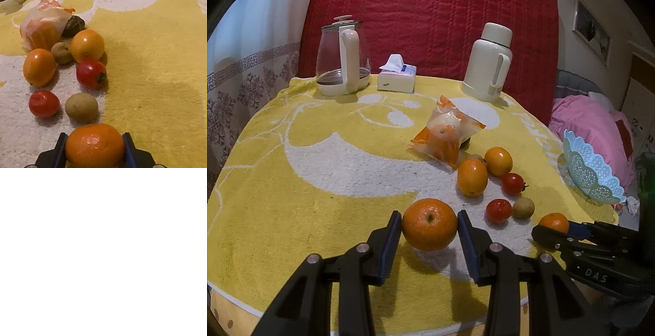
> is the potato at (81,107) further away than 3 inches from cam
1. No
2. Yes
2
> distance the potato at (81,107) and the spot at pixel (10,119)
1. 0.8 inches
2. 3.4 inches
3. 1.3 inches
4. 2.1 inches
2
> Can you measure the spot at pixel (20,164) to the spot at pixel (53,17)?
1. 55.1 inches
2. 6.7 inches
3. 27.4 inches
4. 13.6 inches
2
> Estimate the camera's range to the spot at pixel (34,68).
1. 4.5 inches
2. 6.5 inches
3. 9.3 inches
2
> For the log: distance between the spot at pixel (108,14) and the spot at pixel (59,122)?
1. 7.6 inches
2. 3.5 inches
1
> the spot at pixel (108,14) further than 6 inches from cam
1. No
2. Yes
2
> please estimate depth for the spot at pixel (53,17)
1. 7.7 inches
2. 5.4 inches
1
